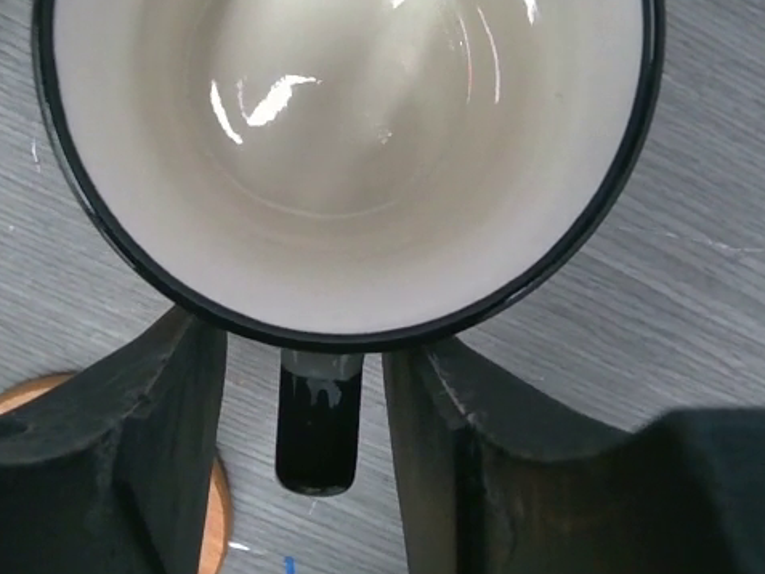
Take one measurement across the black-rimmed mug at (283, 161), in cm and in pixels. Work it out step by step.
True size ≈ 8.2 cm
Endpoints: (61, 161), (632, 161)
Apparent size = 632 − 61 = 571 px
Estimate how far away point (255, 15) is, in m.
0.126
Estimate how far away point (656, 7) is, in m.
0.097
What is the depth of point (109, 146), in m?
0.104
